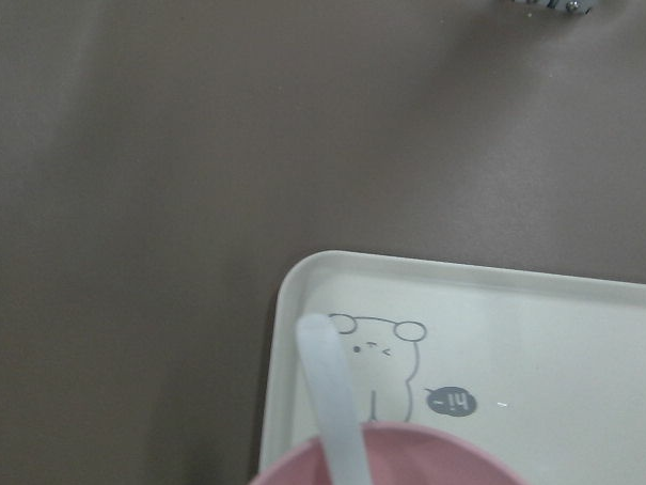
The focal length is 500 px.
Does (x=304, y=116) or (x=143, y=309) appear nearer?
(x=143, y=309)

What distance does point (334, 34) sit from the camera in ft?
1.282

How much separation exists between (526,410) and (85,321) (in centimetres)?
27.6

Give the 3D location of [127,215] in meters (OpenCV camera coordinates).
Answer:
(-0.134, -0.019, 0.340)

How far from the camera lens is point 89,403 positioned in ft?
0.979

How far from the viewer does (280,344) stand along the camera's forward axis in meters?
0.304

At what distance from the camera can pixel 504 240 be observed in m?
0.330

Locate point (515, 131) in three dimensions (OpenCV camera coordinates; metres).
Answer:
(0.139, -0.080, 0.359)

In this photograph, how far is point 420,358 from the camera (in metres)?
0.302

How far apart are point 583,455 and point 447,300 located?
0.376ft

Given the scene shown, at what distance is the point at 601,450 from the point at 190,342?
25.1 centimetres

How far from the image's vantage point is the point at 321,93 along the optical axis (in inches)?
14.65

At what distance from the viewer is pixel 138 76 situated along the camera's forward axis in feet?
1.247

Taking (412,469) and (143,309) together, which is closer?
(412,469)

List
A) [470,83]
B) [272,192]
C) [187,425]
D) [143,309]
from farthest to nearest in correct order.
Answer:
1. [470,83]
2. [272,192]
3. [143,309]
4. [187,425]

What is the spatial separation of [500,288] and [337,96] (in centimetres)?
18.0

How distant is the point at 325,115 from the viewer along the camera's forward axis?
1.200 feet

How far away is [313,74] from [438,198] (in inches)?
5.33

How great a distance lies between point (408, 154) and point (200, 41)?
0.188 meters

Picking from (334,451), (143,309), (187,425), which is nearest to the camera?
(334,451)

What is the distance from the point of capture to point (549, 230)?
332 mm

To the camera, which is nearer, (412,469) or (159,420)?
(412,469)

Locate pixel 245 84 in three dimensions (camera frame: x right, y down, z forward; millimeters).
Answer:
(-59, -119, 376)
